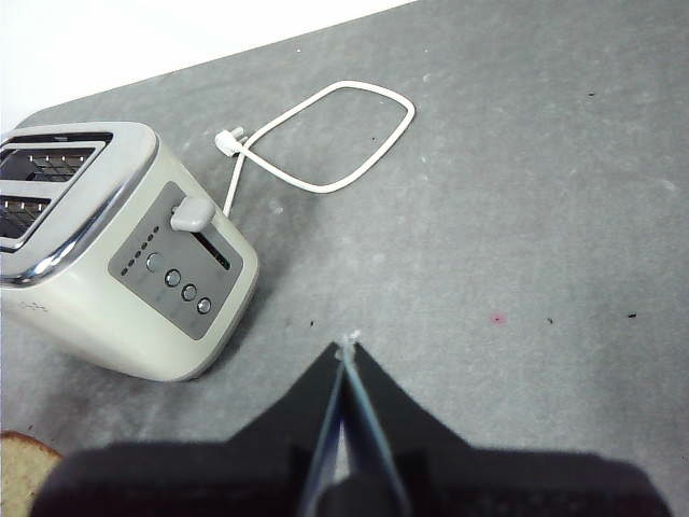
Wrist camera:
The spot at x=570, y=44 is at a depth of 52.9 cm.
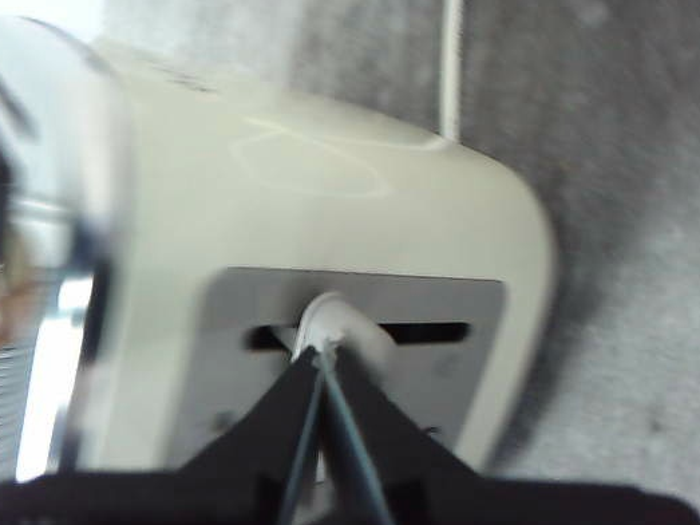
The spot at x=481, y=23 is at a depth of 27.3 cm.
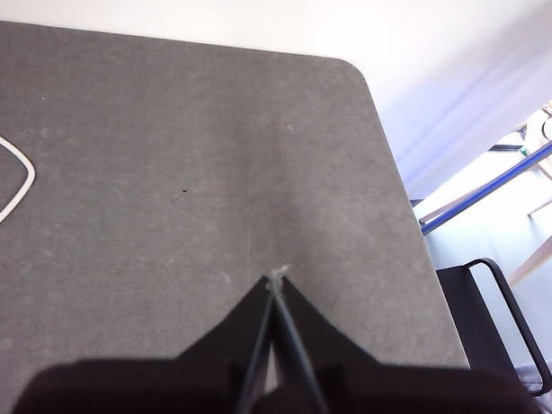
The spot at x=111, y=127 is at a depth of 57.0 cm.
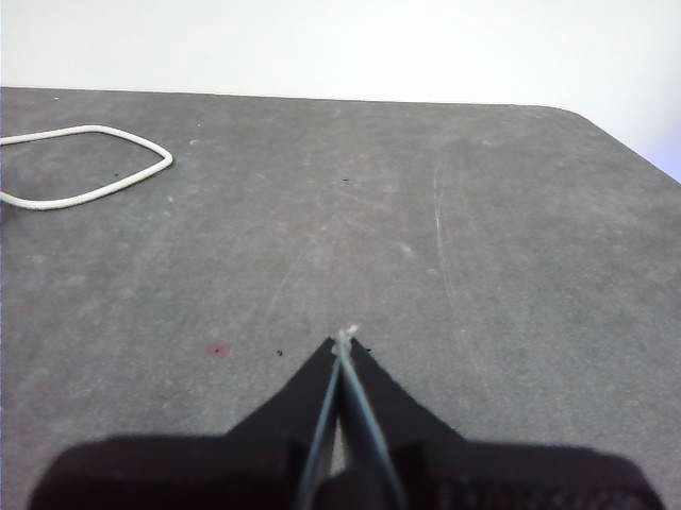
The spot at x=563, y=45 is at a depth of 71.5 cm.
